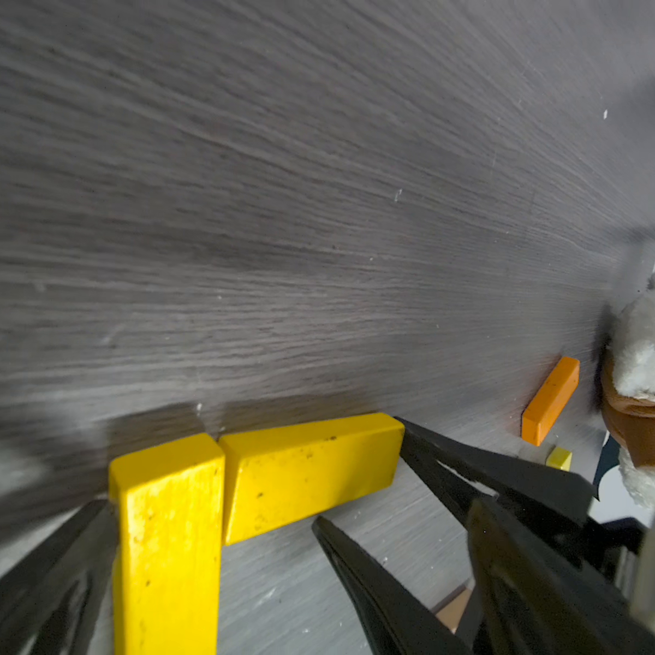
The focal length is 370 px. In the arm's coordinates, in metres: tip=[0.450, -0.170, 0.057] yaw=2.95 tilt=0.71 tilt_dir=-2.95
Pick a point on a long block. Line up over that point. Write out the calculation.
Long block: pixel (168, 555)
Spot straight below the gripper: (235, 476)
Gap right in the image ≈ -0.023 m
Gap up in the image ≈ -0.011 m
Image right, in the arm's axes = (cos(yaw), sin(yaw)) = (cos(2.95), sin(2.95)) = (-0.982, 0.190)
Image up, in the arm's axes = (-sin(yaw), cos(yaw)) = (-0.190, -0.982)
Move = gap right * image right + gap up * image up = -0.023 * (-0.982, 0.190) + (-0.011) * (-0.190, -0.982) = (0.025, 0.006) m
New position = tip + move = (0.450, -0.170) + (0.025, 0.006) = (0.475, -0.164) m
Distance to move = sqrt(0.025^2 + 0.006^2) = 0.026 m
Lined up before moving (within 0.02 m)? 0.026 >= 0.02, so no
